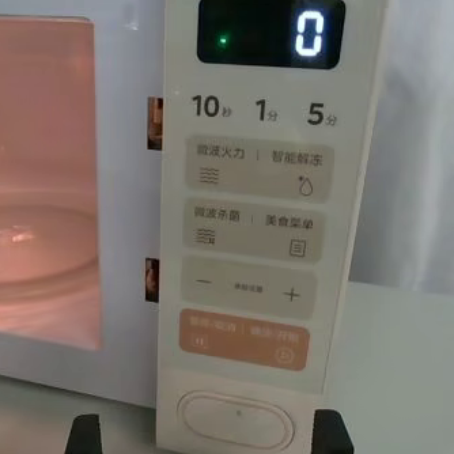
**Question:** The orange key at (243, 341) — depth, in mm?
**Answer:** 244 mm

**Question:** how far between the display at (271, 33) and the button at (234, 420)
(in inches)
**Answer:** 6.9 in

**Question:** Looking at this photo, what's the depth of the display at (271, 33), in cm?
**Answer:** 19.5 cm

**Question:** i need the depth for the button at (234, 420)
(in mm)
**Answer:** 262 mm

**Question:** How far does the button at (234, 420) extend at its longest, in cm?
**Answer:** 5.7 cm

